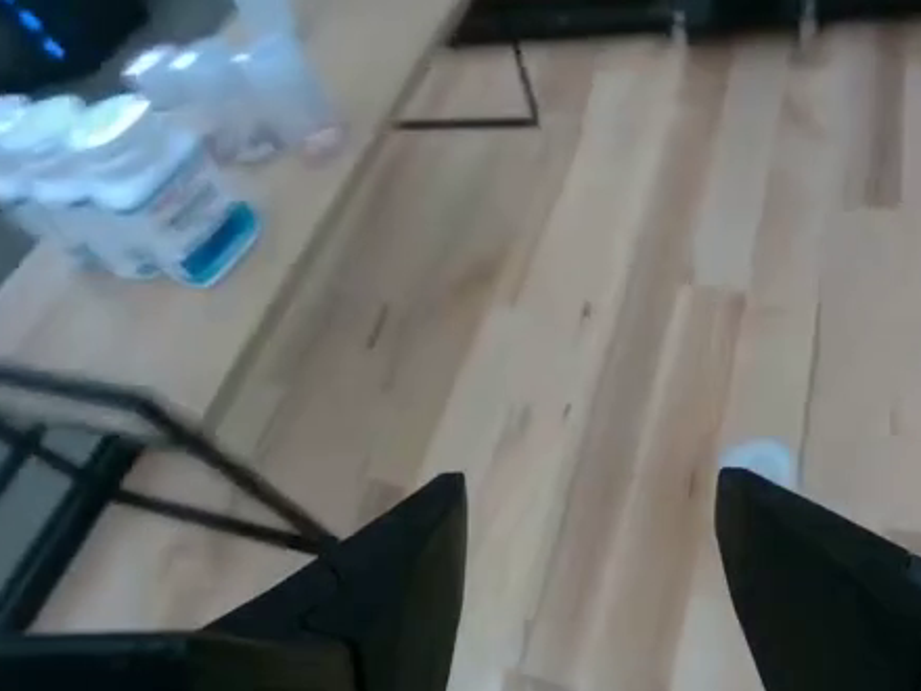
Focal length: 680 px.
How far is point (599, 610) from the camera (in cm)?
35.7
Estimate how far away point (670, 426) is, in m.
0.406
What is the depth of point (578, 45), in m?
0.646
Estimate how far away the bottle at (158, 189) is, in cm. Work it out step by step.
True size ≈ 5.1 cm
Edge pixels: (124, 224), (202, 145)
Apparent size = √((202 − 124)² + (224 − 145)²) = 111 px
Depth = focal length × true size / apparent size = 680 × 5.1 / 111 = 31.2 cm
